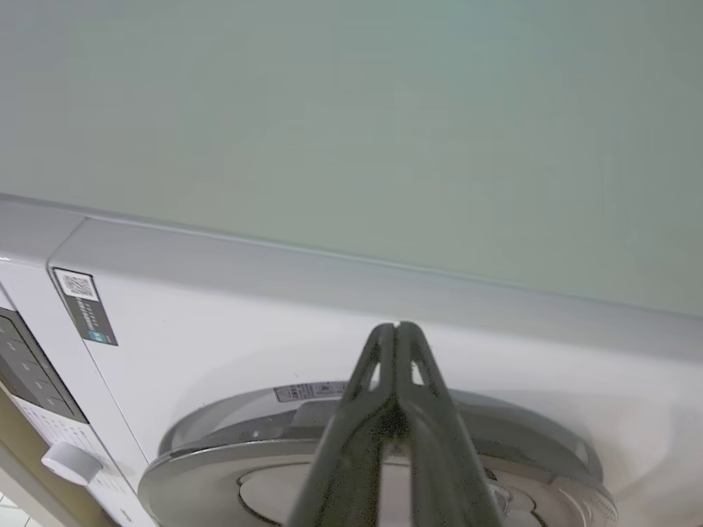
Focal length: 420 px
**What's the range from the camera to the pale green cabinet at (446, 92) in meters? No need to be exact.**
0.20 m

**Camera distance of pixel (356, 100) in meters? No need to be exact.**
0.20 m

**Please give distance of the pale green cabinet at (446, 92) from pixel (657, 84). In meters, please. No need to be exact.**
0.10 m

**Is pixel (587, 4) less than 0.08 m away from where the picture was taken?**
no

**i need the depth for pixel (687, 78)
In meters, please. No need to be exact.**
0.18 m

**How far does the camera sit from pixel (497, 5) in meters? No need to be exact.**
0.18 m

